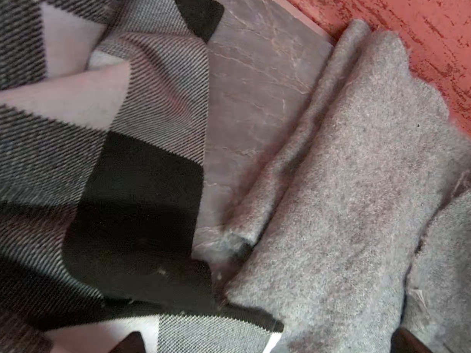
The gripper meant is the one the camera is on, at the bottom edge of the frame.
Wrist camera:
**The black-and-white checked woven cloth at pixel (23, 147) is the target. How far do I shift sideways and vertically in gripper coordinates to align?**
left: 4.7 in, up: 2.0 in

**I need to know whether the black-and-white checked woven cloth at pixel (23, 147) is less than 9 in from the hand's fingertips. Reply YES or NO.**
YES

